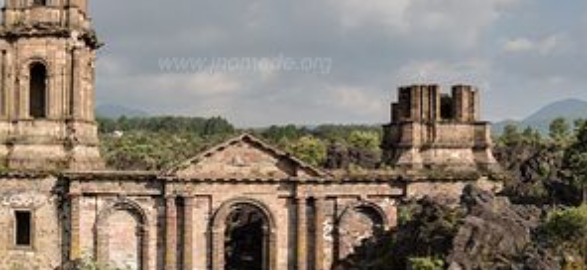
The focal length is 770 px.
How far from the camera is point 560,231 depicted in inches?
982

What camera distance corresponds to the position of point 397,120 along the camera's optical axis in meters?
35.6

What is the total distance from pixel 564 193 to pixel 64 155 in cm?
2926

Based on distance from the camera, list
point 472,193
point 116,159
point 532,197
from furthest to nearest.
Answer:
1. point 116,159
2. point 532,197
3. point 472,193

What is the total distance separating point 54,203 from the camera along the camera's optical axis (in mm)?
31868

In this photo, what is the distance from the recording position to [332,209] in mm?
32475

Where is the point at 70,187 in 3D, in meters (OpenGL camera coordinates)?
(-9.08, -2.13, -31.31)

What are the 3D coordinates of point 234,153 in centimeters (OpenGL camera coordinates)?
(-244, -78, -3213)

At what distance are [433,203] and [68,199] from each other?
1479cm

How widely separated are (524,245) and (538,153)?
4800 centimetres

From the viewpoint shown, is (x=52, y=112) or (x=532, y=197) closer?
(x=52, y=112)

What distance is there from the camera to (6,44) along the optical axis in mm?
31962

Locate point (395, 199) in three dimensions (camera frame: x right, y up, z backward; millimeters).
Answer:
(4330, -2730, -33019)

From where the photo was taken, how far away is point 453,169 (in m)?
33.8

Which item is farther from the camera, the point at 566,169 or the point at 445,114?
the point at 566,169

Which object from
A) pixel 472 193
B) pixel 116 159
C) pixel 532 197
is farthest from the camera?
pixel 116 159

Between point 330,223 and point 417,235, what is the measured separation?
4837 millimetres

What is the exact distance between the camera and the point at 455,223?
89.0 ft

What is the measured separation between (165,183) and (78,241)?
167 inches

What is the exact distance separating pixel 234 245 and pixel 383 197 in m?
10.8

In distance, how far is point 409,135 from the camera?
34.5m

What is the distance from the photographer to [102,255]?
31.7m
